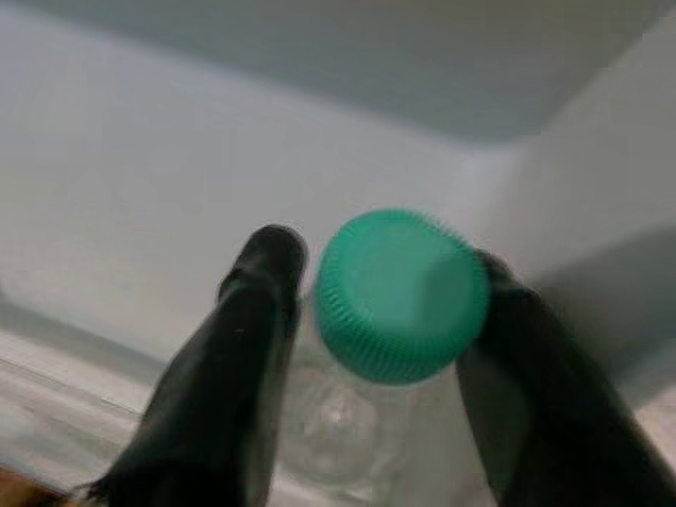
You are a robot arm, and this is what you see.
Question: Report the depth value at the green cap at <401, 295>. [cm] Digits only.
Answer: 7.5

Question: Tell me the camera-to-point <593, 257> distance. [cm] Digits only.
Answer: 8.1

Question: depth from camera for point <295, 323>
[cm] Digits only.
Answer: 8.3

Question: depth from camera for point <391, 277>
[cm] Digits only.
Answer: 7.6

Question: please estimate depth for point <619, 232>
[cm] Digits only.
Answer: 7.6

